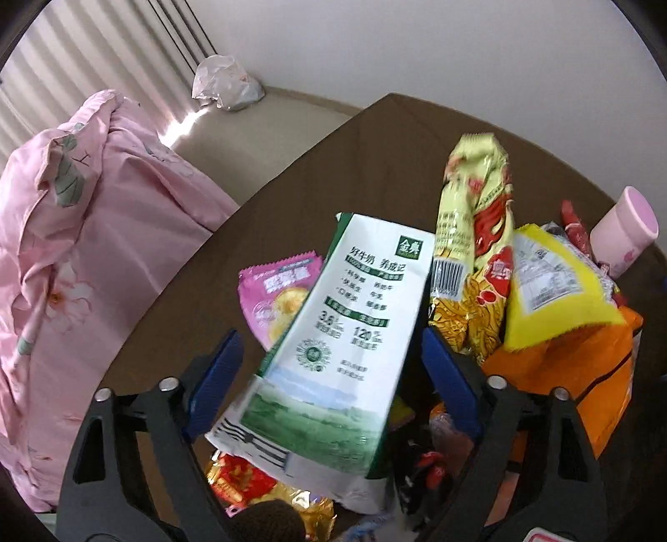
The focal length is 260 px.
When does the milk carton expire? I can't tell its expiry date from this photo.
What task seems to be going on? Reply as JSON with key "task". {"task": "picking up or placing a milk carton with a gripper"}
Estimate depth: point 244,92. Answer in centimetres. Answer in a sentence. That's 118.8 cm.
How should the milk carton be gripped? Gently by its sides, without crushing it
